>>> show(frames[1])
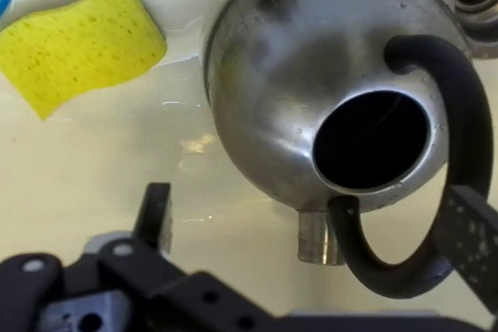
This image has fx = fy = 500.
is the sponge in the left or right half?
left
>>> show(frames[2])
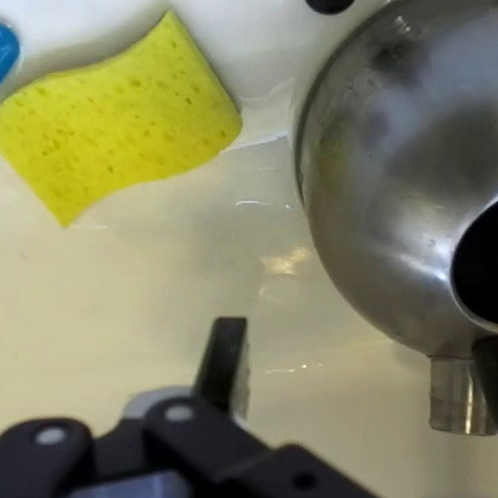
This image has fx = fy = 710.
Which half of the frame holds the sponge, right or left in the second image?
left
